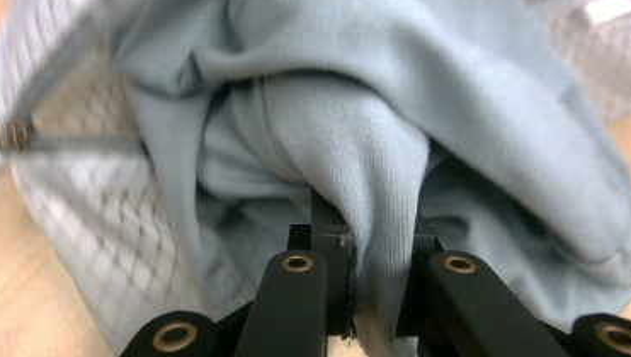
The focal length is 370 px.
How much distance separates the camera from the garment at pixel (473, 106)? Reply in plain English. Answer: The range from the camera to the garment at pixel (473, 106) is 8.0 centimeters.
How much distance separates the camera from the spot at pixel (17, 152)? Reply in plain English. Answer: The range from the camera to the spot at pixel (17, 152) is 10.1 centimeters.
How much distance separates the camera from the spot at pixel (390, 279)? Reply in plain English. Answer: The range from the camera to the spot at pixel (390, 279) is 7.7 centimeters.
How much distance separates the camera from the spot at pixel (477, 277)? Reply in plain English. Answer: The range from the camera to the spot at pixel (477, 277) is 6.6 centimeters.
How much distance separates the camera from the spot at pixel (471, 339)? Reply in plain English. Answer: The range from the camera to the spot at pixel (471, 339) is 5.3 centimeters.
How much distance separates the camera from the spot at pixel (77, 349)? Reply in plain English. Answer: The range from the camera to the spot at pixel (77, 349) is 11.5 centimeters.
